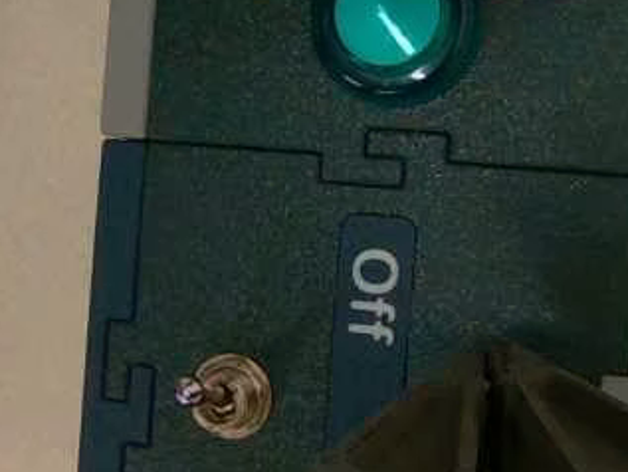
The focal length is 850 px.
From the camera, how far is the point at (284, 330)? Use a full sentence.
Measured from the camera, the point at (284, 330) is 167 millimeters away.
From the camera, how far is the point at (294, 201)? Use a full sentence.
Measured from the camera, the point at (294, 201) is 166 millimeters away.
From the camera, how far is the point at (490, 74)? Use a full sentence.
Measured from the camera, the point at (490, 74) is 154 millimeters away.
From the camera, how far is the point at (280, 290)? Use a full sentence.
Measured from the camera, the point at (280, 290) is 167 millimeters away.
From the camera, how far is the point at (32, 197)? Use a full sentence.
Measured from the camera, the point at (32, 197) is 279 millimeters away.
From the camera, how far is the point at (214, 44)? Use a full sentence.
Measured from the camera, the point at (214, 44) is 170 millimeters away.
